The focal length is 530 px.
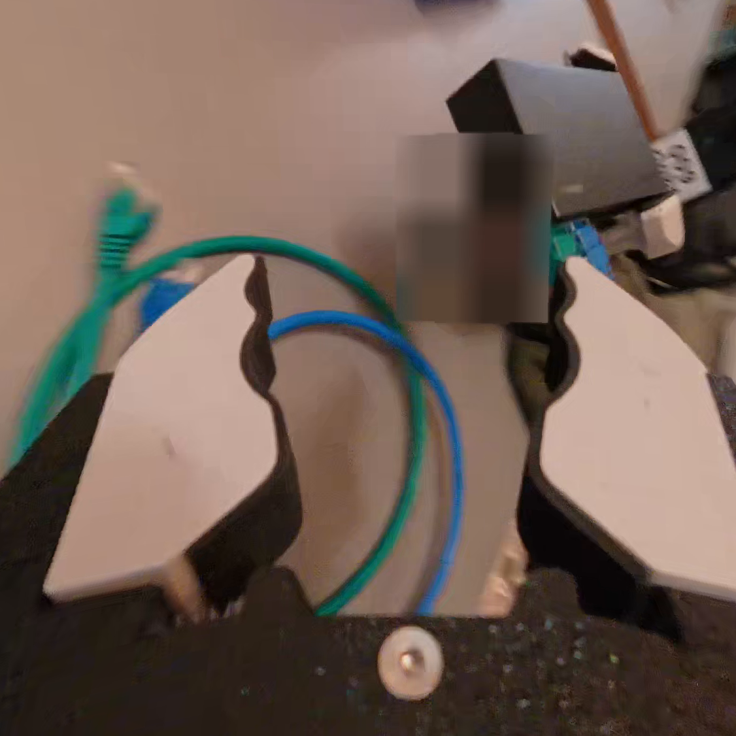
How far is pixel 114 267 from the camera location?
0.19 m

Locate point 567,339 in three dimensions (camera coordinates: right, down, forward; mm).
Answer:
(37, -6, 93)

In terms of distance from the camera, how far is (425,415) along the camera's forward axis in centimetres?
29.5

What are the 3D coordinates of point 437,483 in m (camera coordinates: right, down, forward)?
(0.042, 0.061, 0.299)

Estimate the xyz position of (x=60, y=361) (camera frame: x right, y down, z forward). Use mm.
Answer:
(-96, -4, 179)

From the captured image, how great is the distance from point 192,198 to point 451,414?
0.17 meters

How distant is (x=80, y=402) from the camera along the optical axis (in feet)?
0.29

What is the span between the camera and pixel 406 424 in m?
0.29

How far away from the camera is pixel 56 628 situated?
63 mm

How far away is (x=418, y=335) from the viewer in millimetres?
299

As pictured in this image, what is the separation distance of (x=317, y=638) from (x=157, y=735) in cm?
1.5

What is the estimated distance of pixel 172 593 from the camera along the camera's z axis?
0.219 ft

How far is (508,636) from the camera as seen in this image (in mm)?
54

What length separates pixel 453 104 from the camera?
0.528 ft
